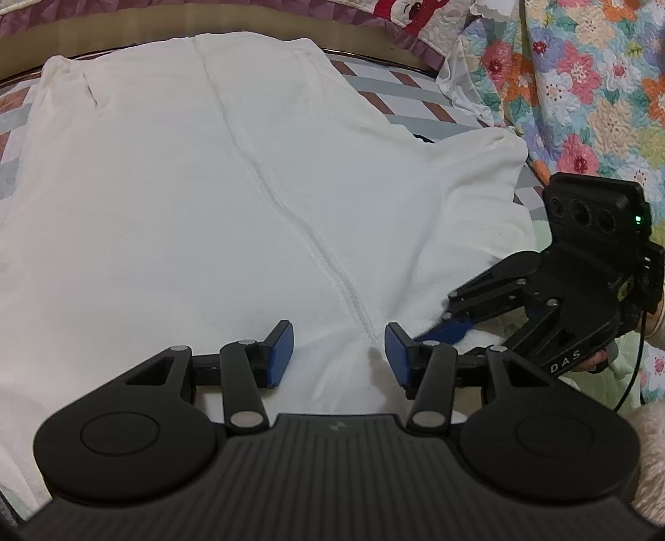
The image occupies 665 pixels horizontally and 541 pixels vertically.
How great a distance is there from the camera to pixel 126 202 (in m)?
0.222

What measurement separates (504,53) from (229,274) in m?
0.928

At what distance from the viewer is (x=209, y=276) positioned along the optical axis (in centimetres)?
21.6

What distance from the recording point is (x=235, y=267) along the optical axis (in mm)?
228

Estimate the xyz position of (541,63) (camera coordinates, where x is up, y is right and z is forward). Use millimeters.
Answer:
(534, 574, 604)

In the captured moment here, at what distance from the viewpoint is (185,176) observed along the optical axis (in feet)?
0.859

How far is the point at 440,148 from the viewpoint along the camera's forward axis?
465 millimetres

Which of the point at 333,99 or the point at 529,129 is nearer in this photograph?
the point at 333,99

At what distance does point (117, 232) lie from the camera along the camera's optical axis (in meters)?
0.205

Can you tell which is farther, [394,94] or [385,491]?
[394,94]

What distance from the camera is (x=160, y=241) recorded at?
21.6 centimetres

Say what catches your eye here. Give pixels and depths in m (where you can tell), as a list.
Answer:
- white zip-up garment (174, 199): 0.243 m
- checked bedspread (398, 89): 0.603 m
- floral quilt (582, 83)

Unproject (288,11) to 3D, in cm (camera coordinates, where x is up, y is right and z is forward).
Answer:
(47.0, -9.0, 46.1)

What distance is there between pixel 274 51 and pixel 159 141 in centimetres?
30.3

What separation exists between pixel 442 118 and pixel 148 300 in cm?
64.4

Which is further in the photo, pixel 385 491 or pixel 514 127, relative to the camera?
pixel 514 127

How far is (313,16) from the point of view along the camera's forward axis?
0.493 metres

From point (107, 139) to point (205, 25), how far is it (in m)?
0.332
